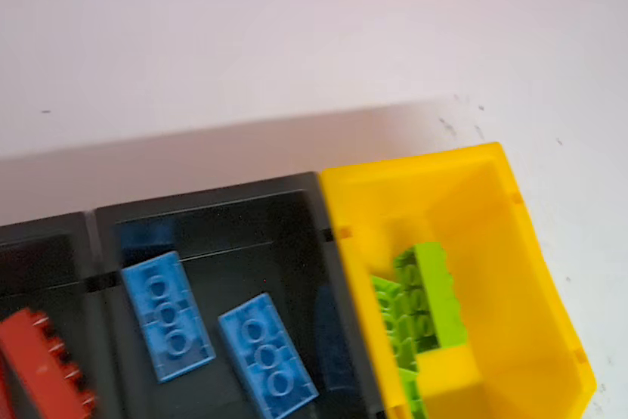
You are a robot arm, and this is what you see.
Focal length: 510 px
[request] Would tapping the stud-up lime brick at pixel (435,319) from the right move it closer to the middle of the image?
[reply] yes
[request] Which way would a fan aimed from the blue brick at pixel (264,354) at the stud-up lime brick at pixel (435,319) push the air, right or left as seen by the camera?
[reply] right
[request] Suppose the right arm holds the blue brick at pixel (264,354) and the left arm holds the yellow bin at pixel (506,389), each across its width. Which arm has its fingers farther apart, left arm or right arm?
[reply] left arm
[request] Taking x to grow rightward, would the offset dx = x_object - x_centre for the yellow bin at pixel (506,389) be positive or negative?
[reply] positive
